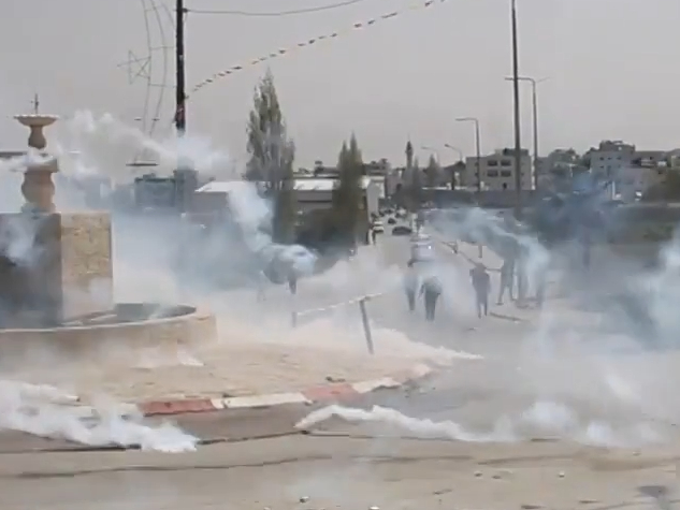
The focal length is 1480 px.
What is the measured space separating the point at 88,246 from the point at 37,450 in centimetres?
693

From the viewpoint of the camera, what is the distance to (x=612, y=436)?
1208cm

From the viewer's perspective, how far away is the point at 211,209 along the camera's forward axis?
44823 millimetres

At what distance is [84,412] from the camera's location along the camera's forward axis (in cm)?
1423

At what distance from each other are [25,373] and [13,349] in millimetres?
348

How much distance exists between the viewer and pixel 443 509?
9185 mm

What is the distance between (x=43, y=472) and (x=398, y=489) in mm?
2854

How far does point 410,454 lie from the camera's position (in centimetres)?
1161

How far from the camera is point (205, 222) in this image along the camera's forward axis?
39.6 metres

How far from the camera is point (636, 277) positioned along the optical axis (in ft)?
95.1

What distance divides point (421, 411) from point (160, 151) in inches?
360

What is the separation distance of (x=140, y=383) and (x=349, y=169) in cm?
4283

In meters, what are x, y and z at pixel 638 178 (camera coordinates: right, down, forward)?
(10.88, -2.81, 53.38)

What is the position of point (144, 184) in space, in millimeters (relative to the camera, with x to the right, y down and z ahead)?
(-6990, -2570, 56160)

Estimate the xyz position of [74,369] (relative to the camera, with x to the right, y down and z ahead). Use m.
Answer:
(-2.82, 1.25, 16.70)

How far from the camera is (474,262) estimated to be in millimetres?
30301

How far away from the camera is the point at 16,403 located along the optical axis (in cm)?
1453

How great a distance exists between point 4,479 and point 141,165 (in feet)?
37.7
